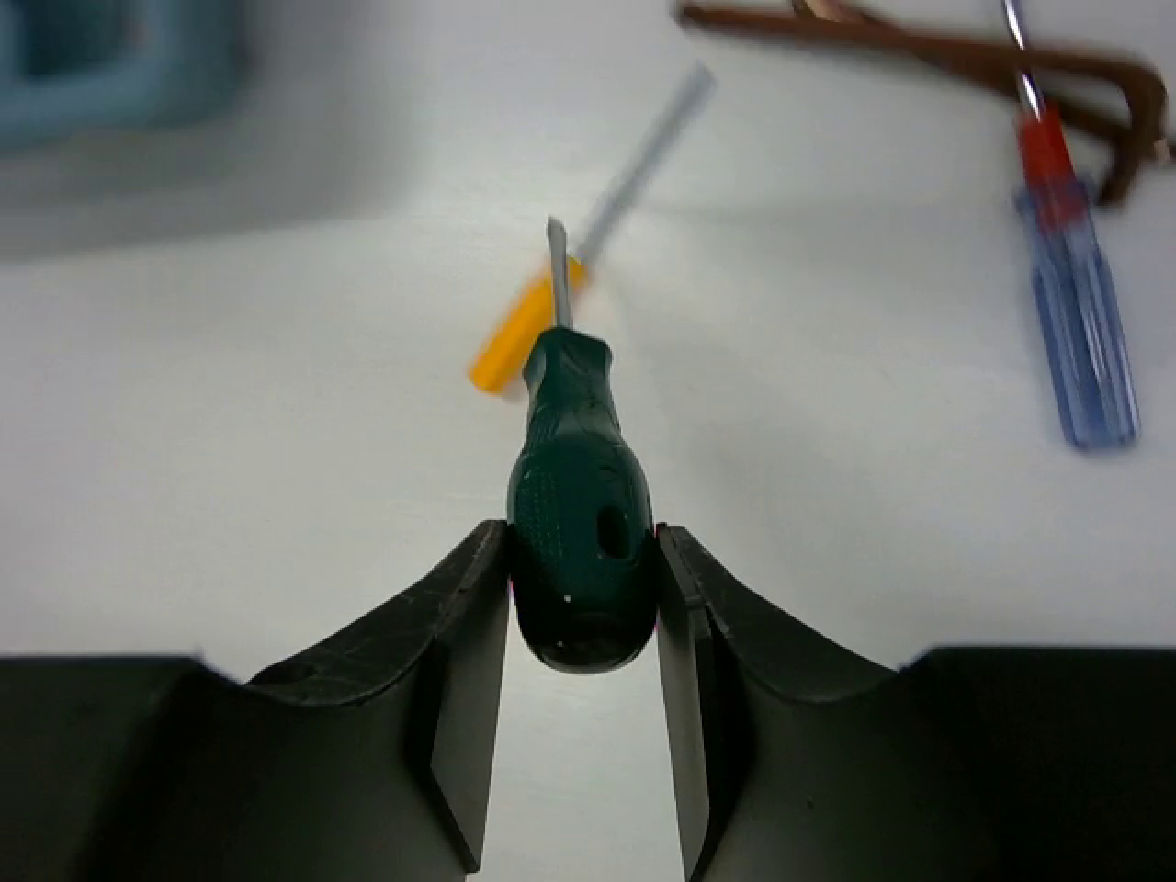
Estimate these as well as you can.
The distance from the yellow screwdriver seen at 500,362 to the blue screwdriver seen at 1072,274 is 0.226 metres.
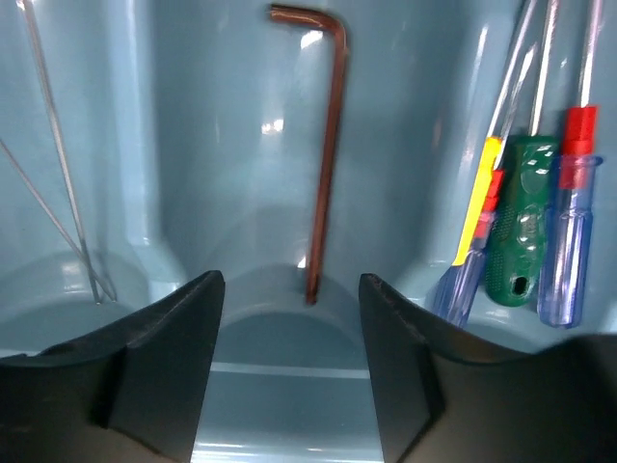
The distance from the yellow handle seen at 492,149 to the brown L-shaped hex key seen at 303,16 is 0.111 metres.
